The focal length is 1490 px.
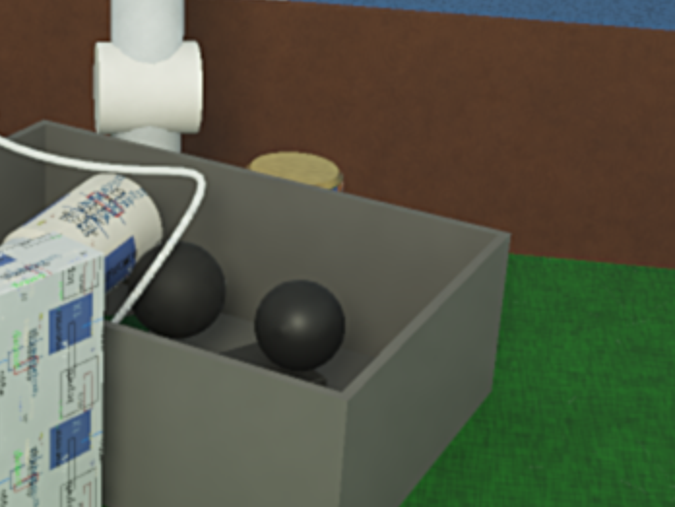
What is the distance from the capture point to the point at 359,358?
107.9 centimetres

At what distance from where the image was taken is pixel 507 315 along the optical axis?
45.91 inches

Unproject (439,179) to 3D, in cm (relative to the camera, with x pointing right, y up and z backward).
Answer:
(10.3, 7.5, -153.1)

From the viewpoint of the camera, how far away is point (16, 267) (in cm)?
75.8

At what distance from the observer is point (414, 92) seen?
149.5 centimetres

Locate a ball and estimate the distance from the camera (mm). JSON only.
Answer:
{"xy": [299, 325], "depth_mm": 902}

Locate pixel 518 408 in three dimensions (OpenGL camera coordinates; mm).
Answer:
(123, -105, -1038)

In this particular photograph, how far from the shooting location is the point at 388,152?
59.96 inches

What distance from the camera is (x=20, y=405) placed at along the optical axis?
768mm

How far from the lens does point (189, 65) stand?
1154 millimetres

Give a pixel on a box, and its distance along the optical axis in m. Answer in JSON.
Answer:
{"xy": [16, 414], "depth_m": 0.768}

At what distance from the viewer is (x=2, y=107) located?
1.532 metres
